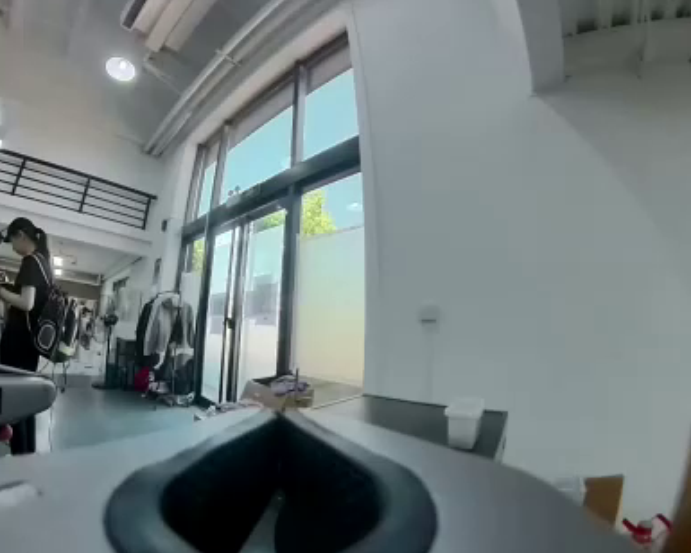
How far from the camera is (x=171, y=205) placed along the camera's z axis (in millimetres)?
3935

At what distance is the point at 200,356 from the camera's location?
313.0 centimetres

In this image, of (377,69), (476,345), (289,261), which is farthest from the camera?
(289,261)

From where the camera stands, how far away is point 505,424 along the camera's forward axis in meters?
0.70

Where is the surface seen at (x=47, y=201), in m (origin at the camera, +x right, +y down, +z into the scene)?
(-4.936, -1.321, 2.800)

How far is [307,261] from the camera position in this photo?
237.1cm

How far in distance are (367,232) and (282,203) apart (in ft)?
4.23

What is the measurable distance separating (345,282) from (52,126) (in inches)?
228.86

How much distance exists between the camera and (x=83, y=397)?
2.21 m

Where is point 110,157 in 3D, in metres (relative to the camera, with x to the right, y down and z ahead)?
(-4.362, -2.361, 3.705)

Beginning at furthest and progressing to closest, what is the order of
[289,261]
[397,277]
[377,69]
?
1. [289,261]
2. [377,69]
3. [397,277]

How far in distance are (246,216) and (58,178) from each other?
3890mm

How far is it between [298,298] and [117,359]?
3503 mm

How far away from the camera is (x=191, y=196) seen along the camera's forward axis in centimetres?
415.1

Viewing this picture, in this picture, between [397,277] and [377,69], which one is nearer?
[397,277]

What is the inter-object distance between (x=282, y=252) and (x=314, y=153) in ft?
3.44

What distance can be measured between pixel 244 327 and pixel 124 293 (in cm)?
321.3

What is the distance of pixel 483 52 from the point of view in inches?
55.55

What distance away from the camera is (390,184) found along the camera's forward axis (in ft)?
5.56

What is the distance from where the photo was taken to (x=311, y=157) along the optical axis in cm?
244.6

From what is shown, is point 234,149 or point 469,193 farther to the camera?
point 234,149

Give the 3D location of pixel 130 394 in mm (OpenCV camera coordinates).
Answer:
(-2874, 1670, 2809)

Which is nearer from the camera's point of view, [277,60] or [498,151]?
[498,151]
